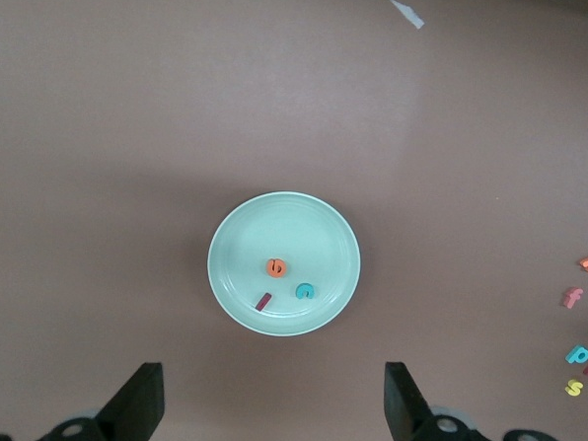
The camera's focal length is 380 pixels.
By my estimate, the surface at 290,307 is 20.7 inches from the camera.
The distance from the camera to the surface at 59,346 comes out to 20.7 inches.
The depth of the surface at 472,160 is 19.9 inches.
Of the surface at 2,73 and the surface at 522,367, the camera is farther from the surface at 522,367.
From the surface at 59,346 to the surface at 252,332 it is 10.5 inches.
